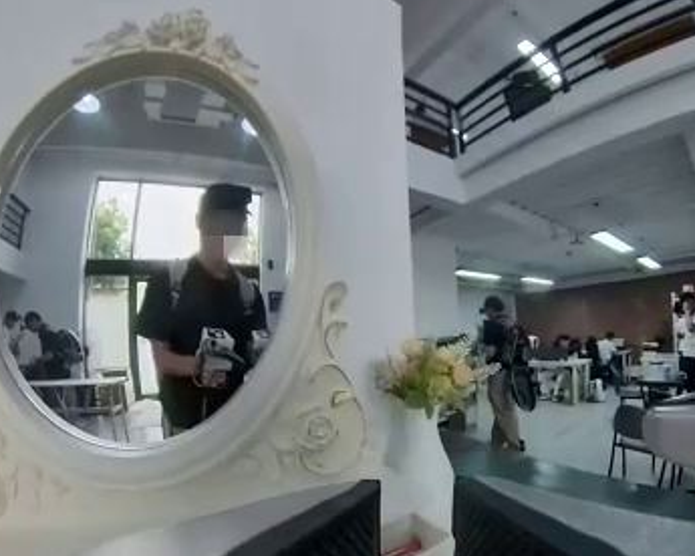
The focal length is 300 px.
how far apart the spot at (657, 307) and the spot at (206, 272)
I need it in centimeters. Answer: 611.5cm
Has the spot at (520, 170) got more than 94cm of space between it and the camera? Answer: Yes
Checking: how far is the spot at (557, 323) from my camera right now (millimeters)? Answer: 4572mm
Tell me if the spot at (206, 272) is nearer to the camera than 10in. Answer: No
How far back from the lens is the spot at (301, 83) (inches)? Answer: 21.0in
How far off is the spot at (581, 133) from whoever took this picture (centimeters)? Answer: 174.9cm
